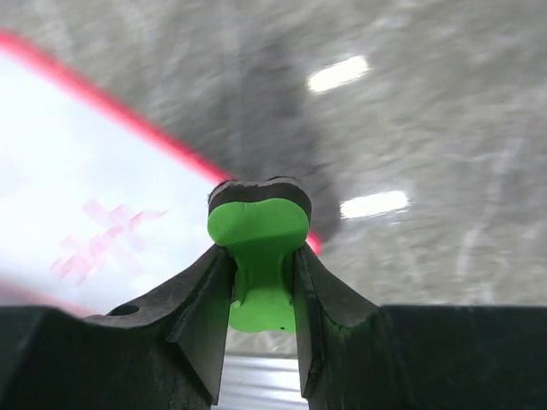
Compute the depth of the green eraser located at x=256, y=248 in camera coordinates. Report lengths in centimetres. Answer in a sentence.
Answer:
Measured from the camera, the green eraser located at x=256, y=248 is 12.7 centimeters away.
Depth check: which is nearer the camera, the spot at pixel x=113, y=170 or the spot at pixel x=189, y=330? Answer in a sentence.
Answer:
Between the spot at pixel x=113, y=170 and the spot at pixel x=189, y=330, the one more in the foreground is the spot at pixel x=189, y=330.
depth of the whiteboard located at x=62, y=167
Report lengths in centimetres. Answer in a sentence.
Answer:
From the look of it, the whiteboard located at x=62, y=167 is 24.6 centimeters from the camera.
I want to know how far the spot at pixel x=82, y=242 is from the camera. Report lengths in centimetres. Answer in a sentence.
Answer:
From the lens, the spot at pixel x=82, y=242 is about 32.3 centimeters away.
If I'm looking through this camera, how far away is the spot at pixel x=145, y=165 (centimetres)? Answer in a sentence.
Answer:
Relative to the camera, the spot at pixel x=145, y=165 sits at a depth of 24.1 centimeters.
